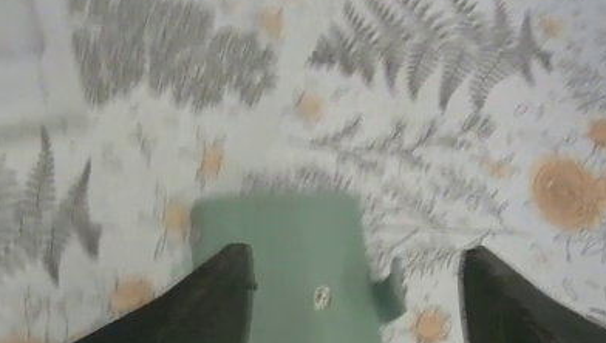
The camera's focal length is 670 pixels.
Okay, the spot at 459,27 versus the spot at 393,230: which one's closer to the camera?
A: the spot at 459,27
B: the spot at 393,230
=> B
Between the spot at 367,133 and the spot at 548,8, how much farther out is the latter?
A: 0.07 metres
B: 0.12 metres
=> A
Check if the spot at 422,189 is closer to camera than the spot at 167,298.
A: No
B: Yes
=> A
